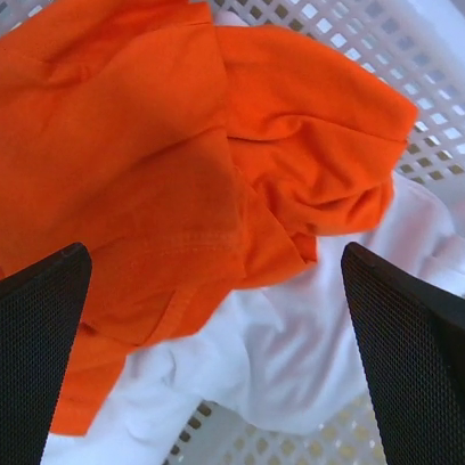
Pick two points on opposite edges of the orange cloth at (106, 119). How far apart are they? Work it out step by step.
True size ≈ 14.5 cm
Edge pixels: (31, 20), (234, 288)
Size in the image = √((234 - 31)² + (288 - 20)²) = 336 px
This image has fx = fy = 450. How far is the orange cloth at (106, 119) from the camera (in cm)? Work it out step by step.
Depth = focal length · true size / size in the image = 450 · 14.5 / 336 = 19.4 cm
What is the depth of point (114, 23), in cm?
18.2
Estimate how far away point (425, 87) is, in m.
0.206
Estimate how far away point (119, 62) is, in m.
0.175
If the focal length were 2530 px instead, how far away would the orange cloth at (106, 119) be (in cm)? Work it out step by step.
Depth = focal length · true size / size in the image = 2530 · 14.5 / 336 = 109.2 cm
